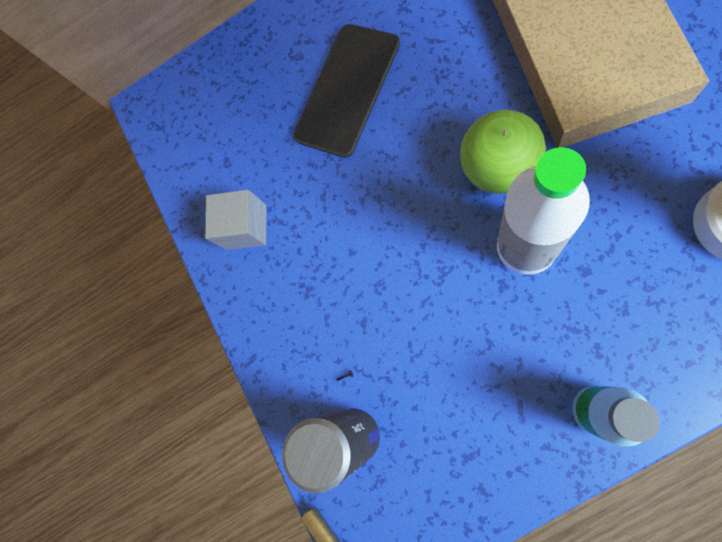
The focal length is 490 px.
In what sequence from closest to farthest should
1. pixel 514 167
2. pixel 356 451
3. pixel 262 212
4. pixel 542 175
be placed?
pixel 542 175 → pixel 356 451 → pixel 514 167 → pixel 262 212

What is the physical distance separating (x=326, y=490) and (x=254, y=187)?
0.35 metres

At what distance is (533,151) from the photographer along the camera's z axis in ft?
1.47

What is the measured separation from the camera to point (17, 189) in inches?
72.91

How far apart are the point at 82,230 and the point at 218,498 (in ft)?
3.41

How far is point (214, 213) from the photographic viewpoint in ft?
1.71

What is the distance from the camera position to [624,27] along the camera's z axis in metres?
0.48

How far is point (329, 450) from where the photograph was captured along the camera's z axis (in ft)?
1.18

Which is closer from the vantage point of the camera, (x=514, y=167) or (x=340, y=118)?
(x=514, y=167)

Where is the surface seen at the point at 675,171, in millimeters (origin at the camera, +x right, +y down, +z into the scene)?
(306, -97, 478)

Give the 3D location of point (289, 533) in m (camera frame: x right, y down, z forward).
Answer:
(-0.202, 0.738, 1.382)

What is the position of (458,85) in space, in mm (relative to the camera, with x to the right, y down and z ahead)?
(108, -206, 546)

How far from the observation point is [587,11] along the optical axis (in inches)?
19.35

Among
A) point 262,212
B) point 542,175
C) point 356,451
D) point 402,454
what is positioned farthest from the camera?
point 262,212

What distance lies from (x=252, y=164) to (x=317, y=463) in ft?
1.18

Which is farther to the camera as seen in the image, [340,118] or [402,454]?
[340,118]

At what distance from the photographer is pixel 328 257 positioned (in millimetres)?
536

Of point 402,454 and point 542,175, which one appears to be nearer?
point 542,175

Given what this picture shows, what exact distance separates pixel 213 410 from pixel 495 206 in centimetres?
126.1

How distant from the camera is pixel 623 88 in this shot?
46.8 centimetres

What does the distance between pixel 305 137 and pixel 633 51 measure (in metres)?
0.34

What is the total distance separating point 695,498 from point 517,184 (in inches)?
49.34

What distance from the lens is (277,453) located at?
1.649 ft
